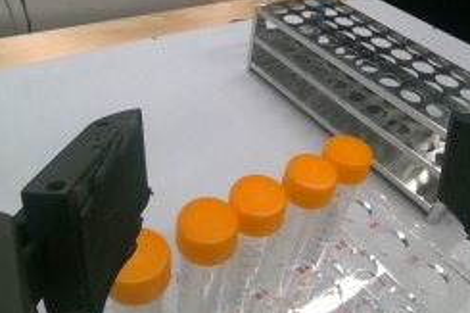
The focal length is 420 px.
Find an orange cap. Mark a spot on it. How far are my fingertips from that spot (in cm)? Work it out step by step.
Where the fingertips would meet: pixel (288, 138), depth ≈ 11.2 cm
Orange cap: pixel (142, 279), depth ≈ 11.8 cm
Ahead = object depth - fingertip depth = 11.8 - 11.2 = 0.6 cm
Right of the fingertips ≈ -4.1 cm
Down from the fingertips ≈ 4.0 cm
Straight-line distance = √(ahead² + right² + down²) = √(0.6² + (-4.1)² + 4.0²) = 5.8 cm
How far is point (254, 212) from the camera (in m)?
0.143
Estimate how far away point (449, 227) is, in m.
0.312
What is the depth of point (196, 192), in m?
0.307
